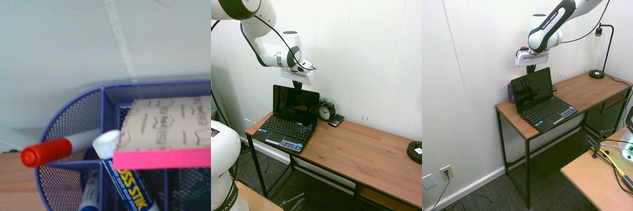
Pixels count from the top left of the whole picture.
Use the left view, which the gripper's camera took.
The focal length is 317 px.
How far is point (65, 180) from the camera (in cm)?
25.0
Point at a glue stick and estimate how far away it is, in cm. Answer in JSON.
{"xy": [130, 189], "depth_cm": 21.0}
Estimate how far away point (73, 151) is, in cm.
23.0
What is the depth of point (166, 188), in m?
0.22
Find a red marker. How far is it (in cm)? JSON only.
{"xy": [46, 152], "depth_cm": 20.1}
